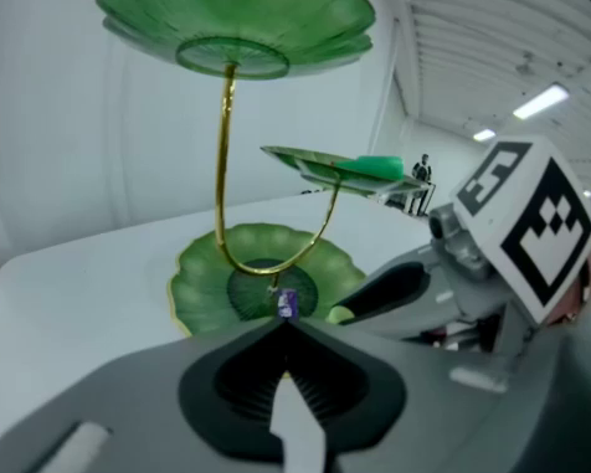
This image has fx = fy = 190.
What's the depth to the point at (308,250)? 10 in
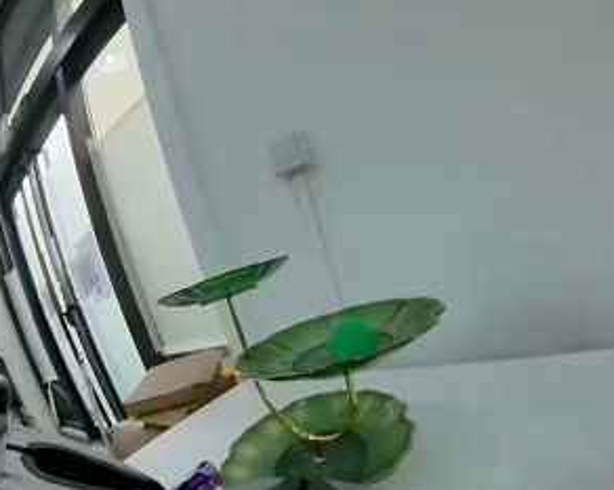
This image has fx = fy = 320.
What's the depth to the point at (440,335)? 25 in
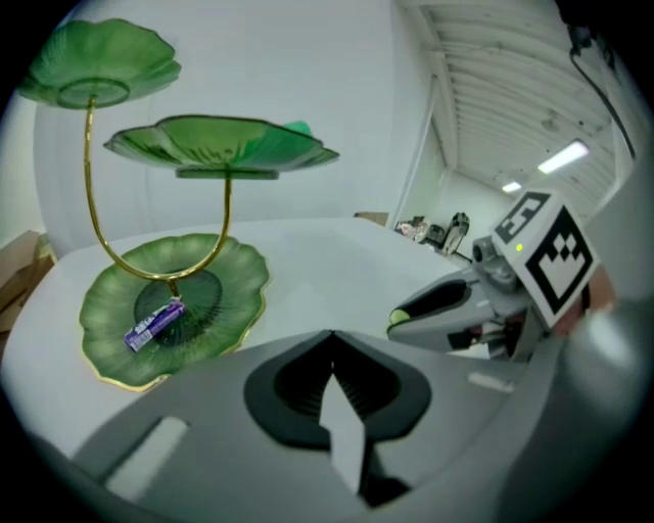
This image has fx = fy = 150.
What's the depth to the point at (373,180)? 41 in
